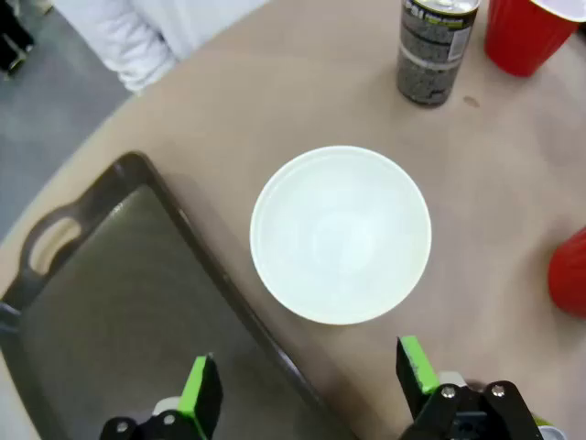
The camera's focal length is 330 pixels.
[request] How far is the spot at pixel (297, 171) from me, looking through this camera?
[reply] 210 mm.
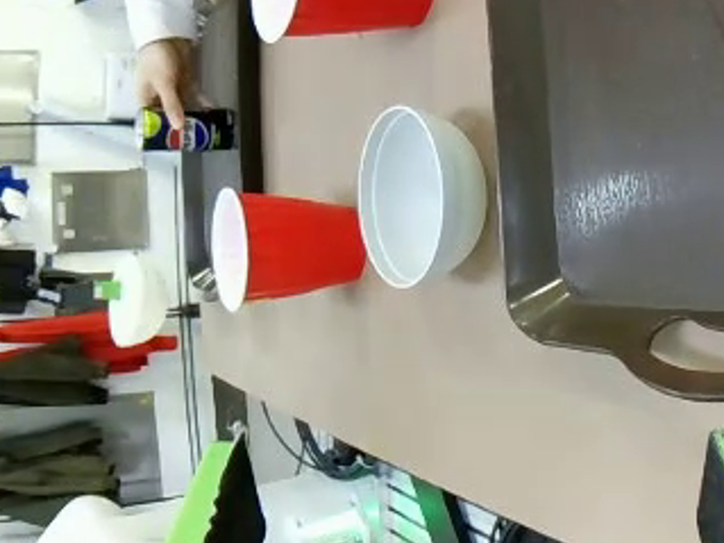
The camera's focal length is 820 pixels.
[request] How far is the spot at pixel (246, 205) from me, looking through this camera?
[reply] 619 mm.
